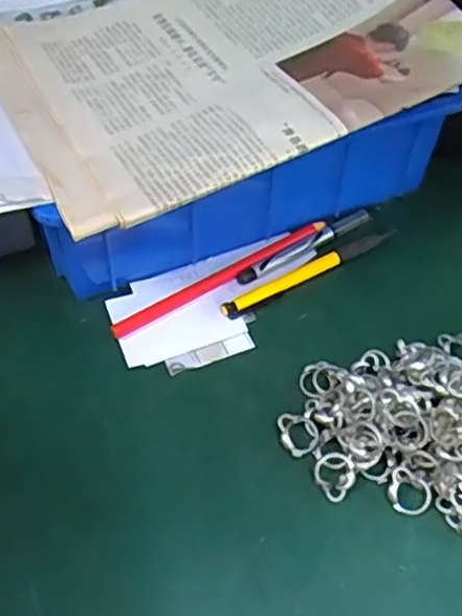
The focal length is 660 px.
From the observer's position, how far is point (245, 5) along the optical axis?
0.432 meters

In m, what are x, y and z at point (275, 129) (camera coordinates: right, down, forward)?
(0.024, -0.099, 0.362)

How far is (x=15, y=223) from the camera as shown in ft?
1.388

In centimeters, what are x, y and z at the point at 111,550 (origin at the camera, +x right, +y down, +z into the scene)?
(-5.7, 11.7, 32.6)

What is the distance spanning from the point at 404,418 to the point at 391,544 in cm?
6.2

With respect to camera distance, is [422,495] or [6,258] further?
[6,258]

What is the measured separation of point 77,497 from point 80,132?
0.198m

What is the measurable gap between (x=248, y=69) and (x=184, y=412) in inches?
8.18

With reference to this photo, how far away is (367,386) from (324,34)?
0.747 feet

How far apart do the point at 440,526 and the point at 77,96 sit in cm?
31.4

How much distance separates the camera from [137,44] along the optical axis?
421mm

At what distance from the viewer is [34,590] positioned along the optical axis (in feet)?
1.010

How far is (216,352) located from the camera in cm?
39.9

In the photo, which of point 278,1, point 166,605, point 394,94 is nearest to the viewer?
point 166,605

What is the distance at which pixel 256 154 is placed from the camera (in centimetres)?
35.0

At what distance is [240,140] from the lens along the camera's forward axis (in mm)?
362

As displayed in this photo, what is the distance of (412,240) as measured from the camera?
0.456 metres

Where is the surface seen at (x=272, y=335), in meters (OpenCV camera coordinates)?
(0.026, 0.017, 0.408)

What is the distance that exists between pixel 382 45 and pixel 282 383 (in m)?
0.216

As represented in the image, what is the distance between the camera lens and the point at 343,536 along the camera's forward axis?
0.335 meters

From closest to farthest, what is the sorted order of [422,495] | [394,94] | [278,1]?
1. [422,495]
2. [394,94]
3. [278,1]

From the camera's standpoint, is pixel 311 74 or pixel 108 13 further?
pixel 108 13

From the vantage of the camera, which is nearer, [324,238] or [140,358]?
[140,358]
